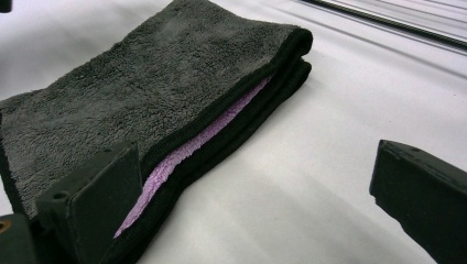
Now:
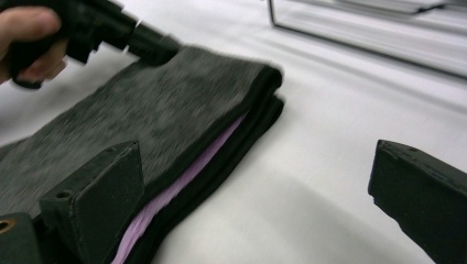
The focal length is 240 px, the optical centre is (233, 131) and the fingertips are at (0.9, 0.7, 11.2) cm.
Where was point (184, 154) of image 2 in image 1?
[208, 109]
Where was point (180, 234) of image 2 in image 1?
[199, 191]
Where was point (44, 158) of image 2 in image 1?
[60, 109]
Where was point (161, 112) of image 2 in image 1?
[183, 71]
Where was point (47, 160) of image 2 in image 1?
[64, 110]
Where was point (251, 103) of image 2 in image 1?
[278, 65]
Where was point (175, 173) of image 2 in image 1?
[199, 126]
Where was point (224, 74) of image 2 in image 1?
[250, 36]
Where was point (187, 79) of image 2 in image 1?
[211, 41]
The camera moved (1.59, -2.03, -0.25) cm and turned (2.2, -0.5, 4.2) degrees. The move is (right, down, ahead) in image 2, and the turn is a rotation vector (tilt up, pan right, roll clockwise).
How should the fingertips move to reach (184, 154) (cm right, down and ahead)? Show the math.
Match in image 1: (208, 109)
Lens distortion: small
With the camera's turn undone = (208, 109) rotated by (-2.2, 0.5, -4.2) degrees = (209, 120)
Parallax in y = 120 - 154 = -34 px
Pixels from centre = 120 - 131 = -11 px
Depth = (focal length * move down - pixels from centre * move ahead) / parallax = (240 * (-2.03) - (-11) * (-0.25)) / (-34) = (-487.2 - 2.75) / (-34) = -489.95 / (-34) = 14.4 cm
Right of the camera = (x - centre x) * depth / focal length = (184 - 233) * 14.4 / 240 = -2.9 cm
Down from the camera = (y - centre y) * depth / focal length = (154 - 131) * 14.4 / 240 = 1.4 cm
Offset = (right, down, depth) - fingertips = (-2.9, 1.4, 14.4) - (0.9, 0.7, 11.2) = (-3.8, 0.7, 3.2) cm
Is that point where the fingertips would close? no
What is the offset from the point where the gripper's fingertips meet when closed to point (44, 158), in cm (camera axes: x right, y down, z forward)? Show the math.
Match in image 1: (60, 109)
Lens distortion: small
With the camera's turn undone = (60, 109) rotated by (-2.2, 0.5, -4.2) degrees = (63, 131)
Parallax in y = 131 - 158 = -27 px
Pixels from centre = 131 - 131 = 0 px
Depth = (focal length * move down - pixels from centre * move ahead) / parallax = (240 * (-2.03) - 0 * (-0.25)) / (-27) = (-487.2 - 0) / (-27) = -487.2 / (-27) = 18.0 cm
Right of the camera = (x - centre x) * depth / focal length = (44 - 233) * 18.0 / 240 = -14.2 cm
Down from the camera = (y - centre y) * depth / focal length = (158 - 131) * 18.0 / 240 = 2.0 cm
Offset = (right, down, depth) - fingertips = (-14.2, 2.0, 18.0) - (0.9, 0.7, 11.2) = (-15.1, 1.3, 6.8) cm
Is that point where the fingertips would close? no
